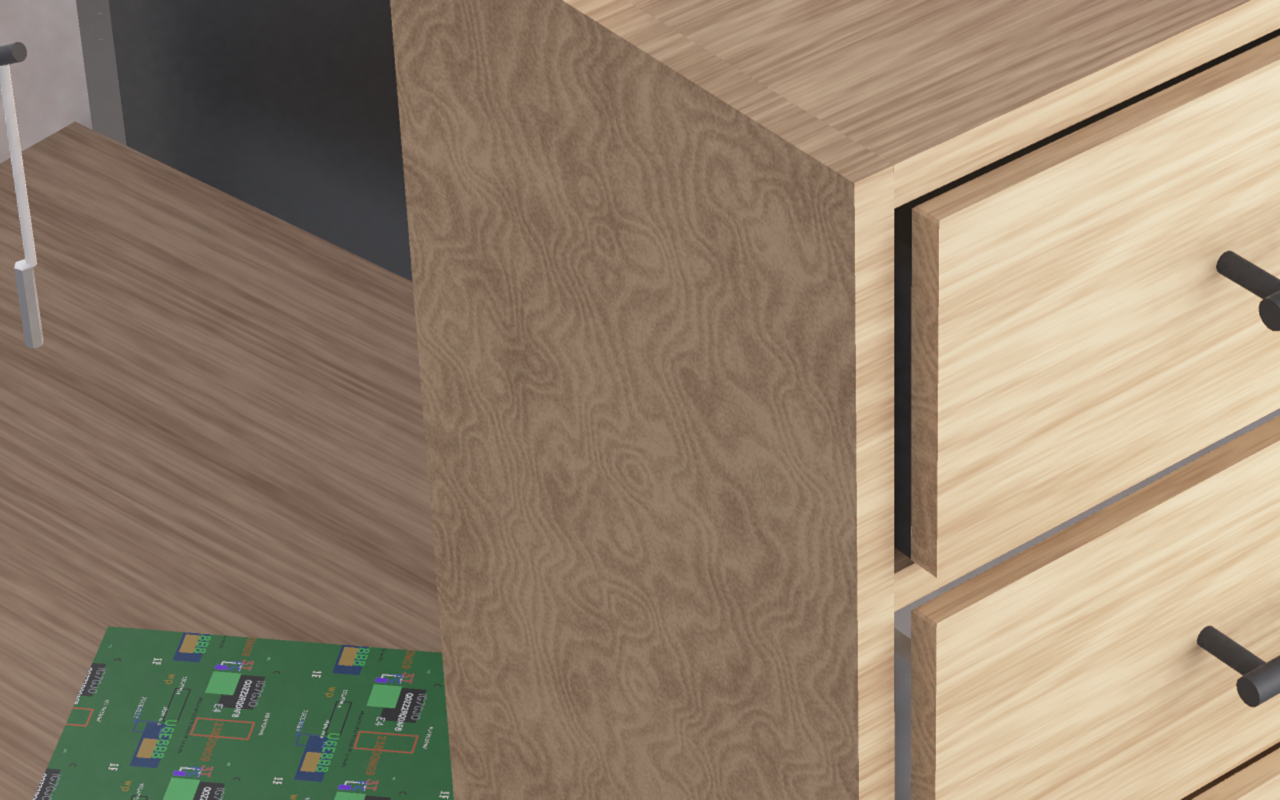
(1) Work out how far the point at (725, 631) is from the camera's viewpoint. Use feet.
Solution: 4.5 ft.
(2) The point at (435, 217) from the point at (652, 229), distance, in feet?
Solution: 0.4 ft.
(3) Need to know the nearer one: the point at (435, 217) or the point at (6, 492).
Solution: The point at (435, 217).
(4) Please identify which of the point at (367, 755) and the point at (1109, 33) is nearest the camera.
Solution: The point at (1109, 33).
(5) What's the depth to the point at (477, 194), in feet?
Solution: 4.5 ft.
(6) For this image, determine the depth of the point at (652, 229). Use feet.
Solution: 4.3 ft.
